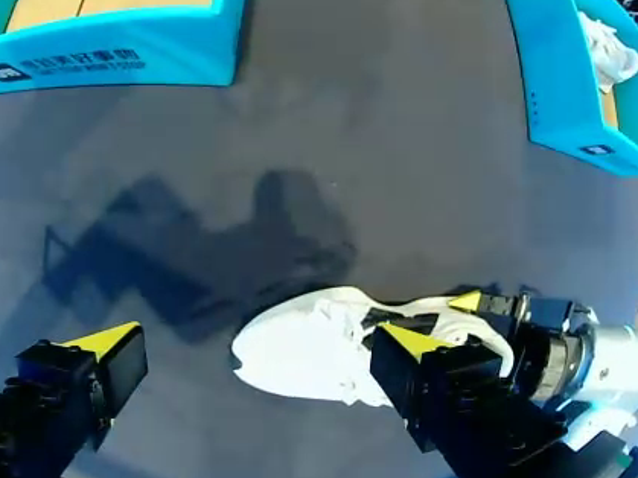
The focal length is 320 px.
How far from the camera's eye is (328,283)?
0.346m

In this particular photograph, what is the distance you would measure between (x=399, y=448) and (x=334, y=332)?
0.956ft

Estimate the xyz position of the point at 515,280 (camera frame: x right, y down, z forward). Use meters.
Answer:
(0.286, 0.066, 0.400)

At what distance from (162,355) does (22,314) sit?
8.30 inches

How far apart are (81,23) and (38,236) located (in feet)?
0.869

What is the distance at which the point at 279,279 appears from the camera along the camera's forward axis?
335 mm

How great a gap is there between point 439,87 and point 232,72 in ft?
0.804

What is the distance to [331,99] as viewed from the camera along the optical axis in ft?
1.054

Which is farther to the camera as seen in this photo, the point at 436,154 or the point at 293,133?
the point at 436,154

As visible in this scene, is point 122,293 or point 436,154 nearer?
point 122,293

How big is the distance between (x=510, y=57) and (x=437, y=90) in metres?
0.172

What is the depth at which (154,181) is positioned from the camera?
297 millimetres

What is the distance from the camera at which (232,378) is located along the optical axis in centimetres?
34.0

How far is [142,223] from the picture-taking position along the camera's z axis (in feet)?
0.984

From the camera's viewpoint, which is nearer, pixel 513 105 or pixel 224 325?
pixel 224 325

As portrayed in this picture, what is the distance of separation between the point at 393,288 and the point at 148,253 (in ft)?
0.895

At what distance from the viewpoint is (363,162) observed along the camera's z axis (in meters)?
0.336

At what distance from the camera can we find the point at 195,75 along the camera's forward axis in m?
0.267

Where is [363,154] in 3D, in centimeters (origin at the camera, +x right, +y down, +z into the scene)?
(4.9, -8.9, 33.5)

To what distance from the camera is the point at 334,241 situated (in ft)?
1.117

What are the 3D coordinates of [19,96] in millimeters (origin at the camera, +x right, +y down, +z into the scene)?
(-371, -175, 242)
